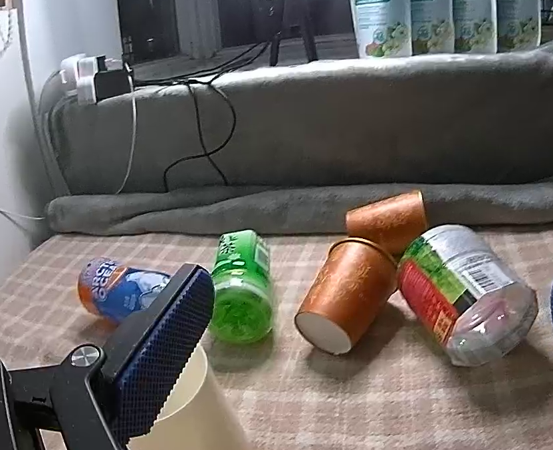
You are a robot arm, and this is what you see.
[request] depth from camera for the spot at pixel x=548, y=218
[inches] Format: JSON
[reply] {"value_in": 15.7}
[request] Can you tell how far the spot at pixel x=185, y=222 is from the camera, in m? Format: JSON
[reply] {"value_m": 0.567}
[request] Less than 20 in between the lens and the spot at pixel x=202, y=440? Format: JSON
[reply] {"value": true}
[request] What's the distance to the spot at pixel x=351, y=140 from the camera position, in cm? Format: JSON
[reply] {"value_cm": 49.5}
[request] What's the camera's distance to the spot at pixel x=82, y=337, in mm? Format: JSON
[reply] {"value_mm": 396}
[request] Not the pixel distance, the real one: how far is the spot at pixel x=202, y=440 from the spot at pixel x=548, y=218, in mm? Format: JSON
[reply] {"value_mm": 424}
